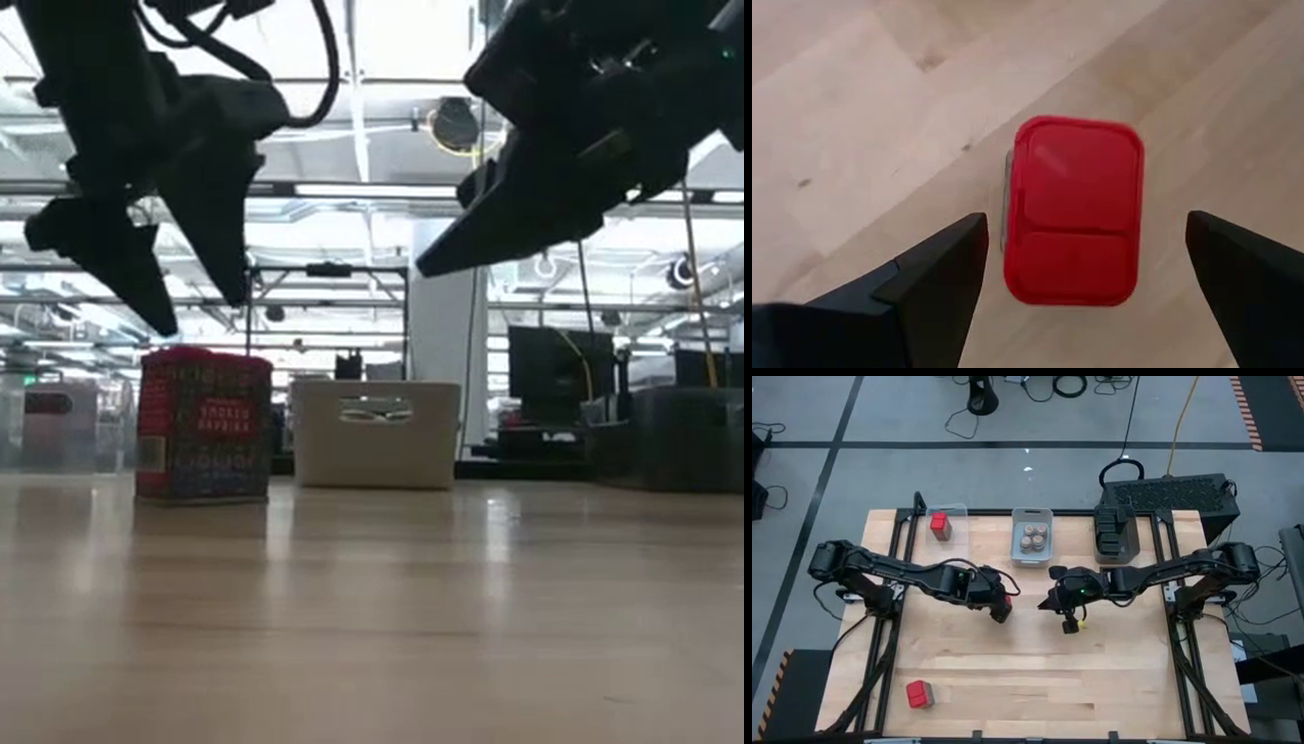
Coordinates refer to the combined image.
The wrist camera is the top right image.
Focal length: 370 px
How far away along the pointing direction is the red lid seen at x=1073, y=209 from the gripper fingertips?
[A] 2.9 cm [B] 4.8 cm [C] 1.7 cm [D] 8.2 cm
C
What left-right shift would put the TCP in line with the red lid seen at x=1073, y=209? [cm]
left: 0.2 cm
